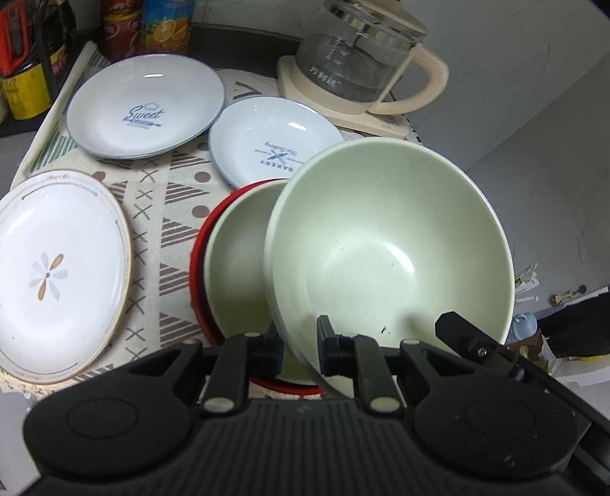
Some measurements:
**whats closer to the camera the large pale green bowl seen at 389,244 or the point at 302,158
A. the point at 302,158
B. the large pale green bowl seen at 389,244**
B.

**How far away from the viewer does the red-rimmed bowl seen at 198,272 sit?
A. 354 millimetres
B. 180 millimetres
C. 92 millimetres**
B.

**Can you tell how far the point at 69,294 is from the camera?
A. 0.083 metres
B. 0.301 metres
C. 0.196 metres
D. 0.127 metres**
C.

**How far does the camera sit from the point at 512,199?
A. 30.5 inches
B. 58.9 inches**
A.

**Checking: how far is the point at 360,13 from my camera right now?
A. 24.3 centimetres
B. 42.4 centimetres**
A.

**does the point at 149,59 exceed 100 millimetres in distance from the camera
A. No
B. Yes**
B.

